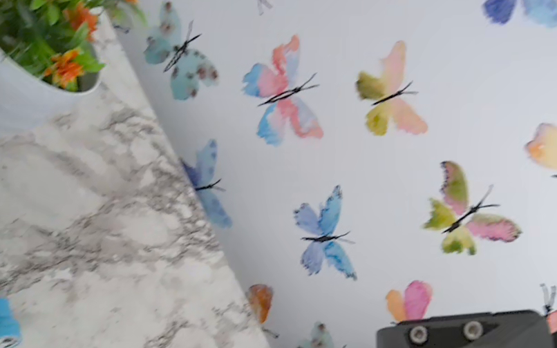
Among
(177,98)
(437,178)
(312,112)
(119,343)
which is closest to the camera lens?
(119,343)

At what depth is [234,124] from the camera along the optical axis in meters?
0.800

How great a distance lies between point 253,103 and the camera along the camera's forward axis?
78.3 cm

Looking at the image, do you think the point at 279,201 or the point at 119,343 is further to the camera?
the point at 279,201

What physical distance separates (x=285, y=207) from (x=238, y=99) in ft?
0.595

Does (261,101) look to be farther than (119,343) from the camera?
Yes

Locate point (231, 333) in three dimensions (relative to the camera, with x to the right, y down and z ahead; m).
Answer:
(-0.068, 0.222, 0.661)

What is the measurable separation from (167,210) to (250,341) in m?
0.223

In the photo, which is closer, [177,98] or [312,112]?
[312,112]

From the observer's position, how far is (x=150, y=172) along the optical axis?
0.683 meters

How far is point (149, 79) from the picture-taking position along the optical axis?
2.817 feet

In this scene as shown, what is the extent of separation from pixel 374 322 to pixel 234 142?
0.362m

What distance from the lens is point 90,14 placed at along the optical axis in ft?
1.492

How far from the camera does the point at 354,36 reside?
0.712m

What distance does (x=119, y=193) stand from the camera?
1.996ft

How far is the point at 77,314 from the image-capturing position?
0.467m

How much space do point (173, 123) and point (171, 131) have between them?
1.4cm

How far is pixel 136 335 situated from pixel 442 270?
441 millimetres

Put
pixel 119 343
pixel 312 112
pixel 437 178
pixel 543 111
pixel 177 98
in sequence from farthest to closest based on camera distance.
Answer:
pixel 177 98
pixel 312 112
pixel 437 178
pixel 543 111
pixel 119 343

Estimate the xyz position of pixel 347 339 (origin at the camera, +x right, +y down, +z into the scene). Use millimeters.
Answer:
(116, 262, 742)

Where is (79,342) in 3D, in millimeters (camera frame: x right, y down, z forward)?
(-198, 159, 452)

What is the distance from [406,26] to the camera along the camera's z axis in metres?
0.681

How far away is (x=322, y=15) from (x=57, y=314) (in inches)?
20.57
